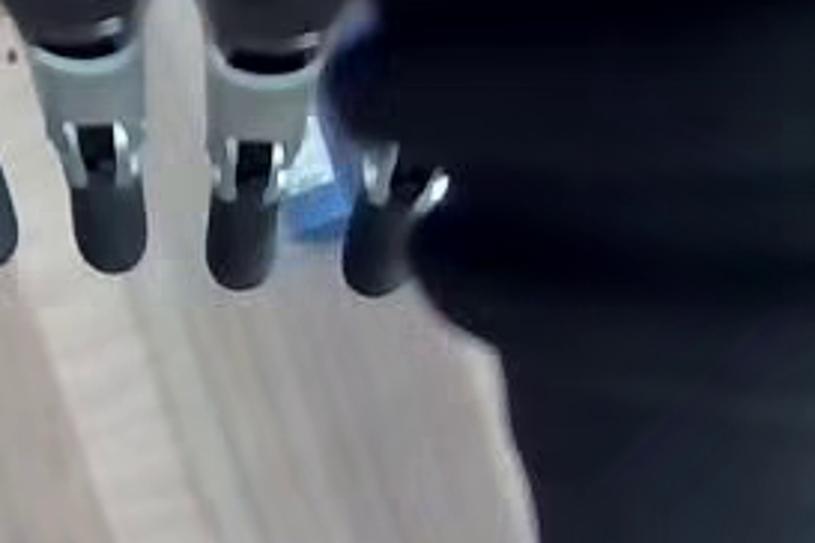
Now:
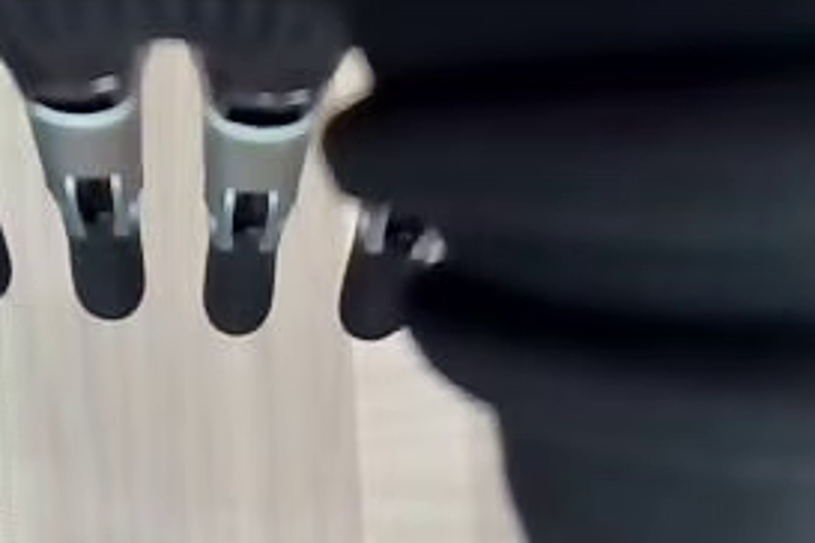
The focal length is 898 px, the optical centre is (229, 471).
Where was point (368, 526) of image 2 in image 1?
[116, 528]
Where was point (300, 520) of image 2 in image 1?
out of view
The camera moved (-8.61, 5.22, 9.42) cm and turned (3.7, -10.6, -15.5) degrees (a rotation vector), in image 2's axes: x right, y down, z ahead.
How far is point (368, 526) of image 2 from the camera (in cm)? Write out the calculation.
In image 1: (116, 528)
Lens distortion: small
Corrected for the turn = (116, 528) rotated by (-3.7, 10.6, 15.5) degrees = (262, 575)
Parallax in x = 262 - 368 = -106 px
Pixels from centre = 262 - 229 = 33 px
Depth = (focal length * move right - pixels from centre * move ahead) / parallax = (898 * (-8.61) - 33 * 9.42) / (-106) = (-7731.78 - 310.86) / (-106) = -8042.64 / (-106) = 75.9 cm
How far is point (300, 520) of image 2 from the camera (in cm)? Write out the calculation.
In image 1: out of view, so can't triangulate
Depth ≈ 70.4 cm
